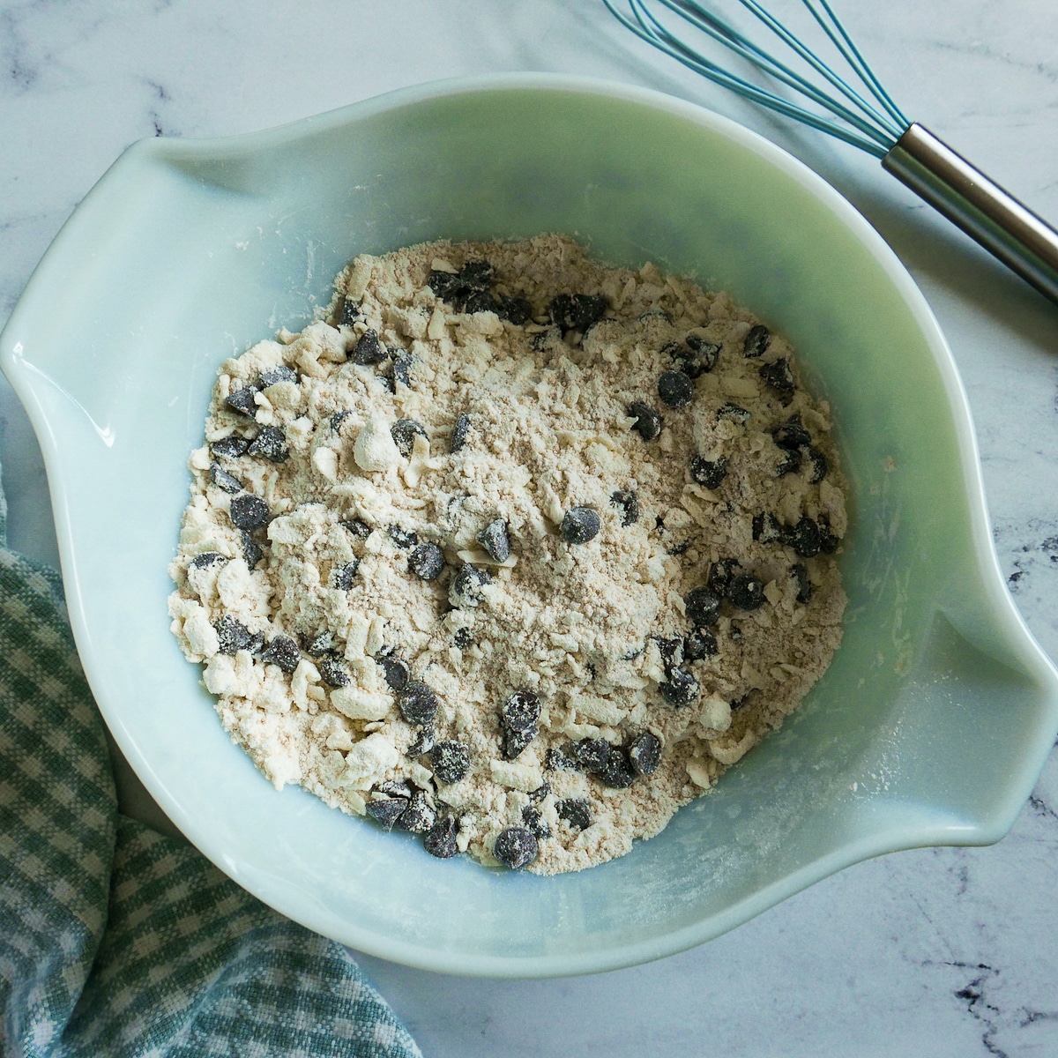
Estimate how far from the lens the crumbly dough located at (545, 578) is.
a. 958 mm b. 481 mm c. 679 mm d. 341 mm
d
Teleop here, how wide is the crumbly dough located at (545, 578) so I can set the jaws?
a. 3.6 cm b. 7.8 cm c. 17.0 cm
c
